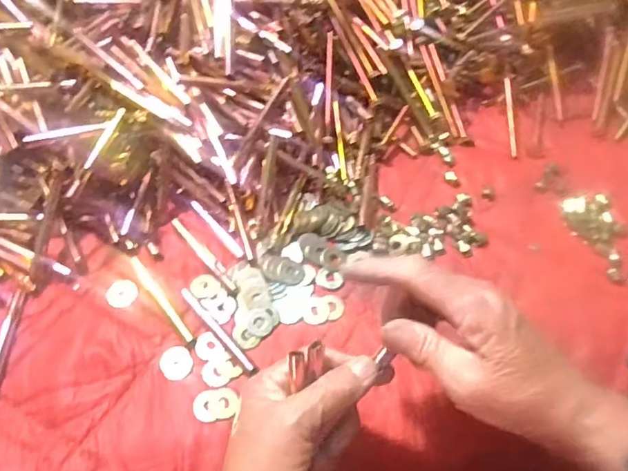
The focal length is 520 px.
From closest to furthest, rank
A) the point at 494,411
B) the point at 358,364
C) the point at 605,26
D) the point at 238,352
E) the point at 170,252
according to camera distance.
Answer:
the point at 494,411 → the point at 358,364 → the point at 238,352 → the point at 170,252 → the point at 605,26

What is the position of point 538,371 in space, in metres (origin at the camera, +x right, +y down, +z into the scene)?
(0.117, 0.071, 0.282)

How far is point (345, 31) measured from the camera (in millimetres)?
521

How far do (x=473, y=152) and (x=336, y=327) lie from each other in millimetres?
232

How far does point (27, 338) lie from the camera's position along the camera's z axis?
1.338ft

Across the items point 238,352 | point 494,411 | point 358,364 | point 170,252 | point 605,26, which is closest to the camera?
point 494,411

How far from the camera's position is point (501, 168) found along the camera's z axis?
509 mm

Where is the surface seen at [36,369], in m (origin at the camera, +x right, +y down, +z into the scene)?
(-0.214, 0.104, 0.393)

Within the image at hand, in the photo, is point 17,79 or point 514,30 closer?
point 17,79

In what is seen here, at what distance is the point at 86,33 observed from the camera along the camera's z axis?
0.477m

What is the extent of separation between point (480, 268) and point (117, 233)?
0.312 meters

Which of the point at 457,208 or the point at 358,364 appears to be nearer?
the point at 358,364

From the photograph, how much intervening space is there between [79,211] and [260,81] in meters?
0.201

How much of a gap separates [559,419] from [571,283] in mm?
200

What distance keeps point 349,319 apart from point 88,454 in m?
0.215

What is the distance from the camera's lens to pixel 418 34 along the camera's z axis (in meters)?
0.544

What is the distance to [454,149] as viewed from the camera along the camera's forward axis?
1.719ft

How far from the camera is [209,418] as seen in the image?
0.371m

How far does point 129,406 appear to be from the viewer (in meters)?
0.379

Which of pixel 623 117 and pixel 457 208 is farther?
pixel 623 117

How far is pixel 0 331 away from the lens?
16.08 inches

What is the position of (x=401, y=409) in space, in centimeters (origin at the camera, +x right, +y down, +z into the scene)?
(6.3, 12.5, 38.1)

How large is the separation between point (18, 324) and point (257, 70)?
29.9 cm
